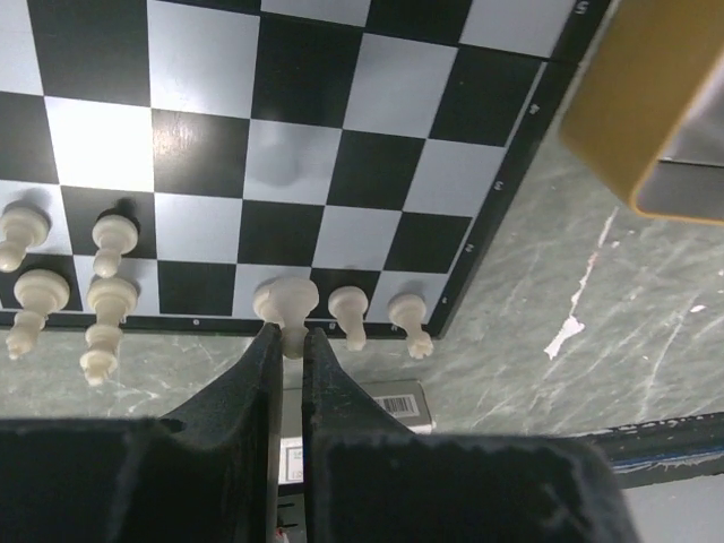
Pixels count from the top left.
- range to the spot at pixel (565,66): 17.1 cm
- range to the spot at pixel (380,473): 3.2 cm
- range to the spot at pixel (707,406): 40.3 cm
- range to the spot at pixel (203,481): 4.6 cm
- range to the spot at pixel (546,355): 31.4 cm
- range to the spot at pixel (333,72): 15.4 cm
